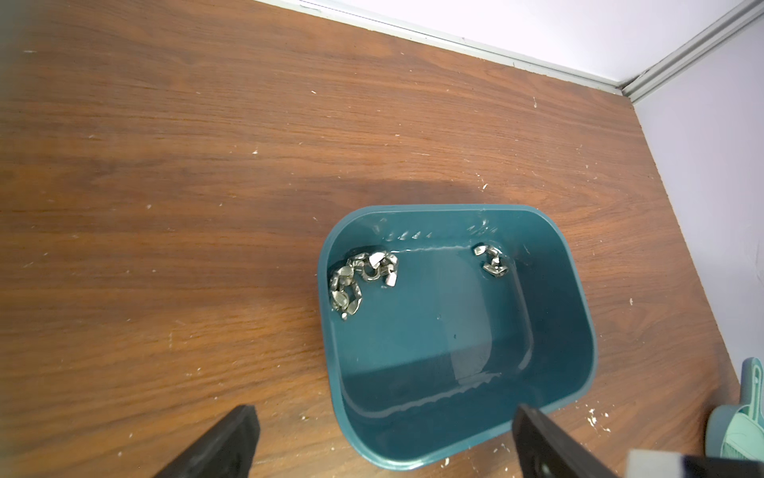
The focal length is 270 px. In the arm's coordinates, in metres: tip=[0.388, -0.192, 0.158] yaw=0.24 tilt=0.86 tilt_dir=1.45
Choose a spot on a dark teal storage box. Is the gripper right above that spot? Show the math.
Dark teal storage box: at (460, 344)
Going straight down, the gripper lands at: (337, 389)
Gap right in the picture ~ 0.136 m
Gap up in the picture ~ 0.027 m
Picture right, in the arm's axes = (cos(yaw), sin(yaw)) = (cos(0.24), sin(0.24)) = (0.971, 0.238)
Picture up, in the arm's axes = (-sin(yaw), cos(yaw)) = (-0.238, 0.971)
Move = gap right * picture right + gap up * picture up = 0.136 * (0.971, 0.238) + 0.027 * (-0.238, 0.971) = (0.126, 0.059) m
New position = tip + move = (0.388, -0.192) + (0.126, 0.059) = (0.514, -0.133) m
Length of the move = sqrt(0.126**2 + 0.059**2) = 0.139 m
Lined up (within 0.02 m)? 0.139 >= 0.02, so no
